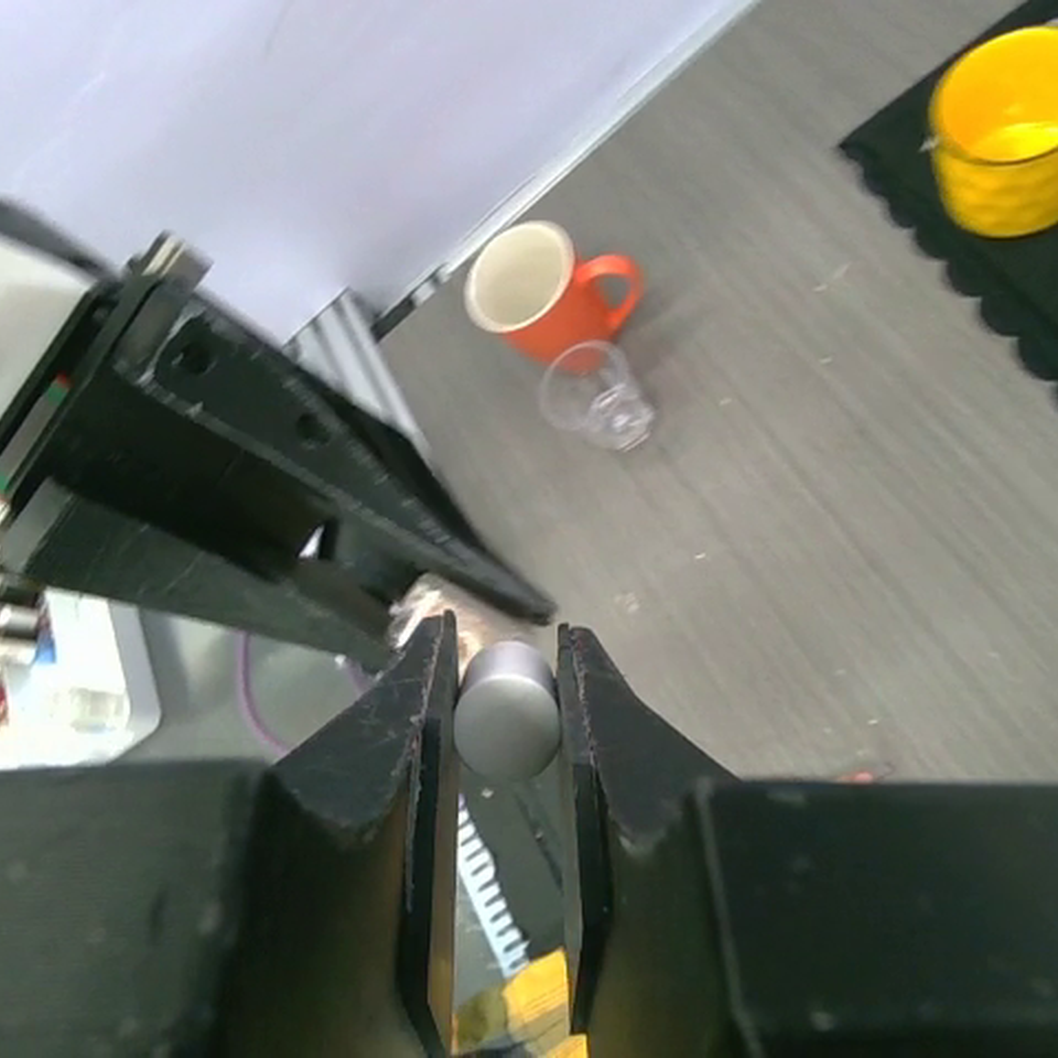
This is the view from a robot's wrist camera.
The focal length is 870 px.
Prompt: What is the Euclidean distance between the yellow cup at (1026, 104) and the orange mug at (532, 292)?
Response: around 0.330 metres

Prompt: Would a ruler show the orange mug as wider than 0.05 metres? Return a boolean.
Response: true

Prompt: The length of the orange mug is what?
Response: around 0.114 metres

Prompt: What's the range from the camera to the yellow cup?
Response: around 0.519 metres

